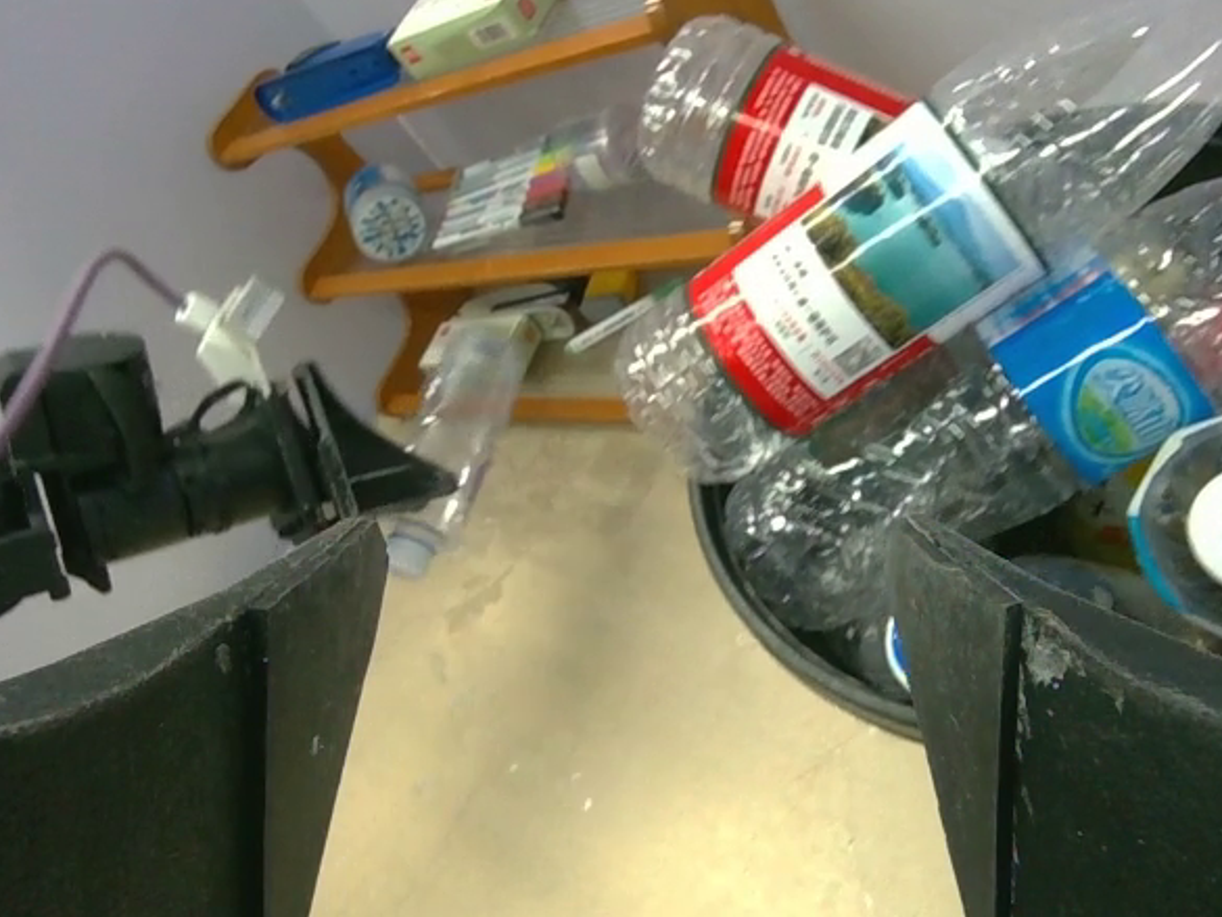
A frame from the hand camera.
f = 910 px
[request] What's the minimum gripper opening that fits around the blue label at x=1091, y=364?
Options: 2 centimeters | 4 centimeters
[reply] 4 centimeters
